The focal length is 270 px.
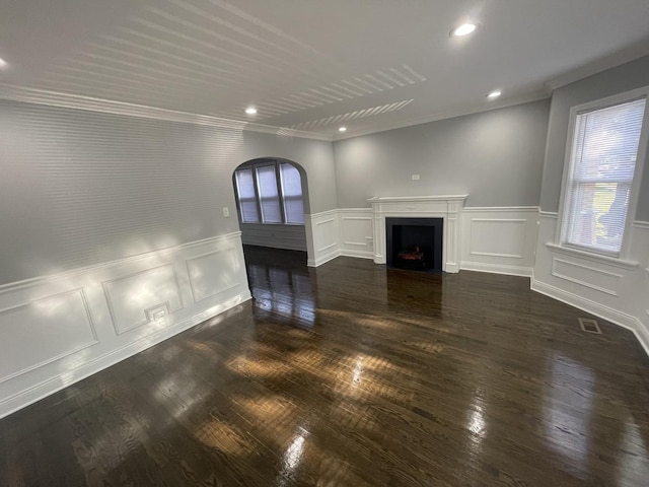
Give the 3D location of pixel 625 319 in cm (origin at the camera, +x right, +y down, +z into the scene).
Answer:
(298, 75, 269)

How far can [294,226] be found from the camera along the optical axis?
6.44 meters

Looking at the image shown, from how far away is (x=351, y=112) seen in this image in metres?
3.66

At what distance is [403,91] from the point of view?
9.80 feet

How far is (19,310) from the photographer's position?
221 cm

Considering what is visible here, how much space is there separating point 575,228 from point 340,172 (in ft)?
12.2

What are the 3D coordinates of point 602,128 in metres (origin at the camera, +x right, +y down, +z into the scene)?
(2.83, -1.17, 2.76)

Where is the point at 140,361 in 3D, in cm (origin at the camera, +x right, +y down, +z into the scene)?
(-185, 119, 273)

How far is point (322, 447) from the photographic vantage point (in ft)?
5.51

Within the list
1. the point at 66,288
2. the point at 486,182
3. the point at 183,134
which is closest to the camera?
the point at 66,288

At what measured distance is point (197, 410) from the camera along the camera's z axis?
2.05 meters

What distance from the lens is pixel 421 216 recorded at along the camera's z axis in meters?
4.62

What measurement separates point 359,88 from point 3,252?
3.38 meters

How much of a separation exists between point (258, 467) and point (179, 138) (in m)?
3.23

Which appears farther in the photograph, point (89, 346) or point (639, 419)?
point (89, 346)

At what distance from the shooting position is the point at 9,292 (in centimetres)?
215

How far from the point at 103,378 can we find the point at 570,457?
3.57 metres

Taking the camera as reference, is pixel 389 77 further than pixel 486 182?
No

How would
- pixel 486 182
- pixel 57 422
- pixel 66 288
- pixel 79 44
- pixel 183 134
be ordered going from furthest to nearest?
1. pixel 486 182
2. pixel 183 134
3. pixel 66 288
4. pixel 57 422
5. pixel 79 44

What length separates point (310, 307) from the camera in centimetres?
361

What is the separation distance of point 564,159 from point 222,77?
12.2 feet

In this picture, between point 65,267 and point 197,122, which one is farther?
point 197,122

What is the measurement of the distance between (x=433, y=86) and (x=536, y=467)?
10.6 feet
